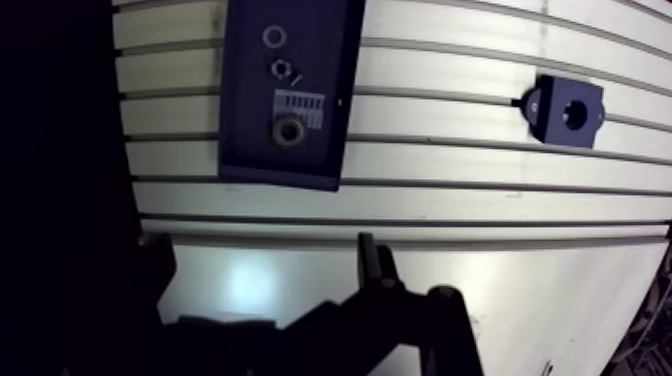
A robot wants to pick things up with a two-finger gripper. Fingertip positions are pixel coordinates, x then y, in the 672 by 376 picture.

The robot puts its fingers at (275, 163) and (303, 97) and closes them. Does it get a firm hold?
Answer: No

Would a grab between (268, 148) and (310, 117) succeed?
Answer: Yes

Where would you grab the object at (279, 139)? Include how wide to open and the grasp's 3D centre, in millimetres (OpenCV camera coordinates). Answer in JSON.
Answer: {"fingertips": [[265, 121], [315, 141]], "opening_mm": 56, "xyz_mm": [-42, -68, 383]}

